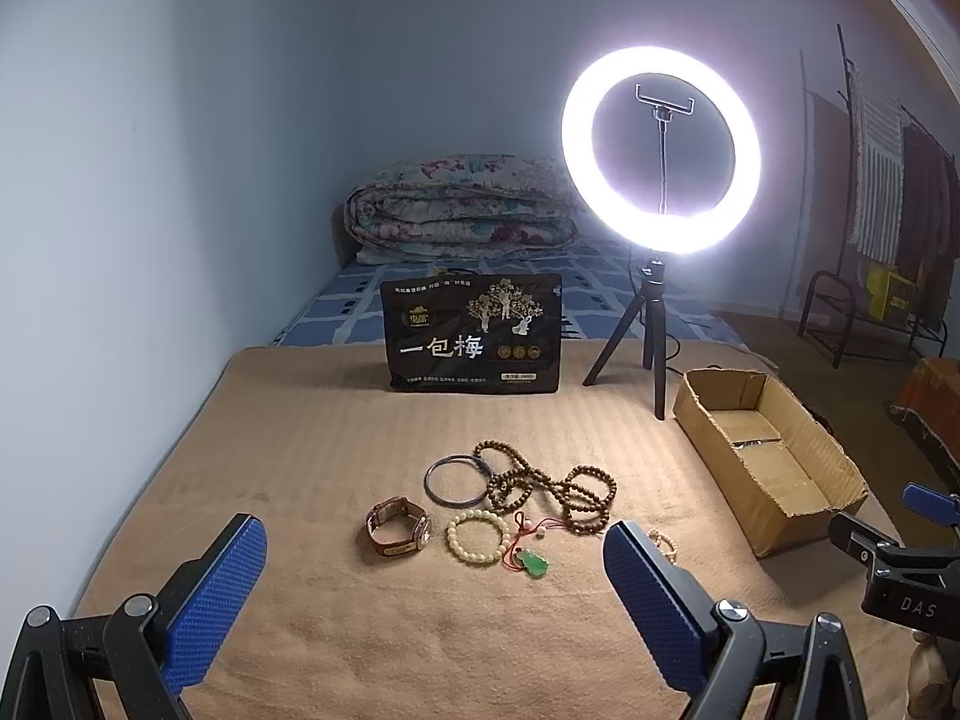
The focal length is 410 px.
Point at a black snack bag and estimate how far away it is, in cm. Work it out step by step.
Position in the image: (473, 334)
Edge pixels: (384, 334), (560, 334)
Size in the image = 560 − 384 = 176 px
True size ≈ 23.5 cm
Depth = focal length × true size / size in the image = 410 × 23.5 / 176 = 54.7 cm
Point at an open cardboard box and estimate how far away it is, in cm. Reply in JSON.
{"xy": [768, 450], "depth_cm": 39.2}
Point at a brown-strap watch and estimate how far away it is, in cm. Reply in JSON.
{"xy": [398, 527], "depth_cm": 37.3}
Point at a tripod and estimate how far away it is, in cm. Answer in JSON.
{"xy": [655, 298], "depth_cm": 46.1}
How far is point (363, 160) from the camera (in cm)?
137.9
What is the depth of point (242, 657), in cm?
25.5
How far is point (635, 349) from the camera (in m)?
0.641
